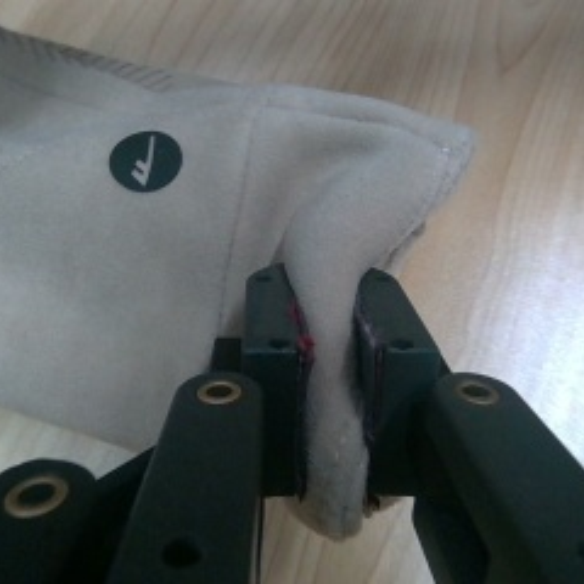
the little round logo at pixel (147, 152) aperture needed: 0.018 meters
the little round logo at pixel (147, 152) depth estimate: 0.140 meters
